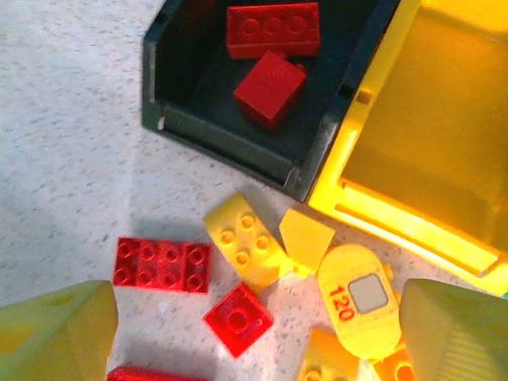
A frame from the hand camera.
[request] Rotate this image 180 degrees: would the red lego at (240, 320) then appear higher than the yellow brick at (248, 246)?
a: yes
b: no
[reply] a: yes
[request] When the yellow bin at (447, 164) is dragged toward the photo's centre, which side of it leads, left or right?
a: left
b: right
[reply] a: left
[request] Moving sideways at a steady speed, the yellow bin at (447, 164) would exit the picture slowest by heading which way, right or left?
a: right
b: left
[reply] b: left
